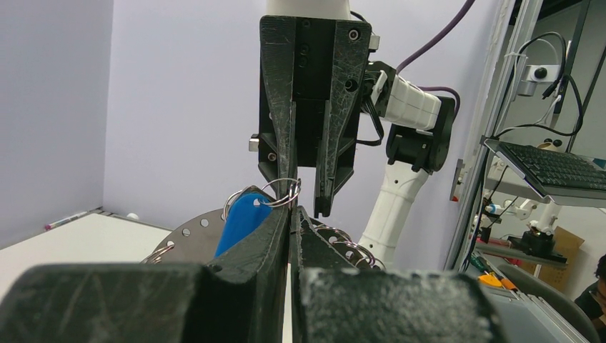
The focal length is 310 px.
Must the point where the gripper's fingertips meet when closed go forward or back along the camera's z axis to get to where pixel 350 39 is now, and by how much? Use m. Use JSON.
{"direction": "forward", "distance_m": 0.039}

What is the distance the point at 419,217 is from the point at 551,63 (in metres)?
0.468

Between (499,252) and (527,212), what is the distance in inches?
7.90

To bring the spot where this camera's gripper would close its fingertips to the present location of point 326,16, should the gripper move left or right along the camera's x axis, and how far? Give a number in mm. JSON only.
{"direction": "right", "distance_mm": 22}

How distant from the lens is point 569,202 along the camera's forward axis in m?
0.574

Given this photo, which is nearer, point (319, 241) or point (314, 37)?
point (319, 241)

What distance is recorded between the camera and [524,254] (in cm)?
123.6

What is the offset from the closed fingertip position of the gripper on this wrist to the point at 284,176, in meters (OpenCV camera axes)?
(-0.004, -0.016, 0.014)

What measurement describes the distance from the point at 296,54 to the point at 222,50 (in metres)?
0.701

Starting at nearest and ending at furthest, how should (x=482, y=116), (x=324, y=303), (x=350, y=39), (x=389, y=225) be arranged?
(x=324, y=303) < (x=350, y=39) < (x=389, y=225) < (x=482, y=116)

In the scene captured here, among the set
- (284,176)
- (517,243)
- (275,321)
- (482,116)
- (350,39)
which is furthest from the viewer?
(517,243)

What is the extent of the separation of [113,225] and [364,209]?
2.246ft

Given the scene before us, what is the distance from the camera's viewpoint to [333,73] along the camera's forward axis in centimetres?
18.7

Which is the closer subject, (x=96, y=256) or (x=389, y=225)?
(x=389, y=225)

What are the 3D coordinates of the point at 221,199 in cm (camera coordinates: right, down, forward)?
(-23.2, 6.9, 89.9)

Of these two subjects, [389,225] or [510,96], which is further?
[510,96]

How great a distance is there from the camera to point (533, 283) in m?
0.946

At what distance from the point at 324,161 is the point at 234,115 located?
720mm

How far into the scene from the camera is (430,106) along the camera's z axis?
1.553 feet

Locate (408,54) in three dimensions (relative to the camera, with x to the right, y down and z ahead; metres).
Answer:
(0.275, -0.310, 0.790)

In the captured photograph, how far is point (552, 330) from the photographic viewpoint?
71.9 centimetres

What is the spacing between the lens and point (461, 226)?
0.780 meters

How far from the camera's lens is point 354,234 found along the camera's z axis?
2.826ft

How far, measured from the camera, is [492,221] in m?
1.279

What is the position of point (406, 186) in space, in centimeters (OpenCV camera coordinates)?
(18.2, 1.9, 53.1)

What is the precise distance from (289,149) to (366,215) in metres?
0.712

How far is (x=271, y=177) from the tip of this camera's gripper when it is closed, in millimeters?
62
